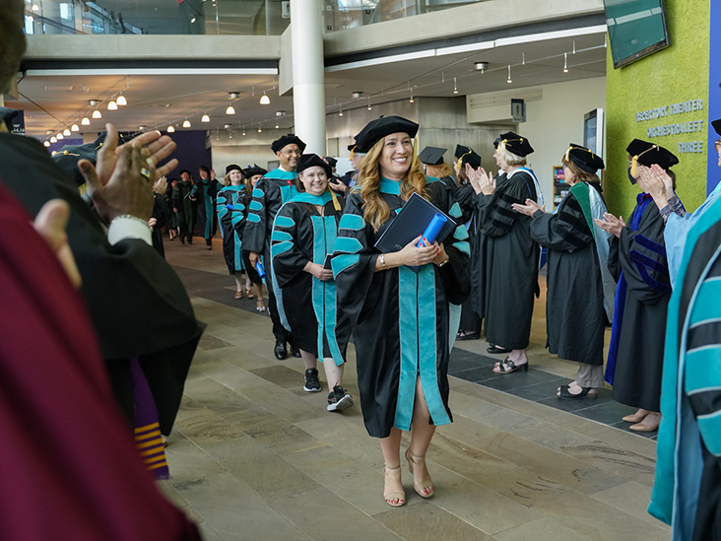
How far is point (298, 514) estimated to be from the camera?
3.58 m

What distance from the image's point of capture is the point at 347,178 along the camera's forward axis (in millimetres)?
9456

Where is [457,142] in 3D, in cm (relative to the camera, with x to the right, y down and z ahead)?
(239, -315, 1792)

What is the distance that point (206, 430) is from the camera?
5001mm

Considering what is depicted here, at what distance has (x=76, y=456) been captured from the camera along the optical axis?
54 centimetres

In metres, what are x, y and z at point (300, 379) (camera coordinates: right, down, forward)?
(-0.52, 0.95, 6.28)

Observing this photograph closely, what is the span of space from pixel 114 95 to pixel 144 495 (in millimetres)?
17384

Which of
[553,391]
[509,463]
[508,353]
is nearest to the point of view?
[509,463]

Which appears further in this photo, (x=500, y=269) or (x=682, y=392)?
(x=500, y=269)

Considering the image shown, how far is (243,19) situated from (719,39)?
10.5 metres

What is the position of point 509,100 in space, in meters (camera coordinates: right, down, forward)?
(3.42, -3.90, 16.68)

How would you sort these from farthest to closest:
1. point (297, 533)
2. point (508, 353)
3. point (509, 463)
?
point (508, 353), point (509, 463), point (297, 533)

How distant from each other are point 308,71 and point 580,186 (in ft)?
23.6

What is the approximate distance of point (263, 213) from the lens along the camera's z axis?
7207 millimetres

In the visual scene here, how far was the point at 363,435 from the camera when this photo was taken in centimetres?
477

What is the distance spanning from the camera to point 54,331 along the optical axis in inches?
22.0

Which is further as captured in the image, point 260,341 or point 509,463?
point 260,341

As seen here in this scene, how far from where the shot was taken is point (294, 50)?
1170 centimetres

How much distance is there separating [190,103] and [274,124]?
718cm

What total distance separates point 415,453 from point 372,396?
0.39m

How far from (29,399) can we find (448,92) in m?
17.1

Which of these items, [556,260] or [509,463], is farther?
[556,260]

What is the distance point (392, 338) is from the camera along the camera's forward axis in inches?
141
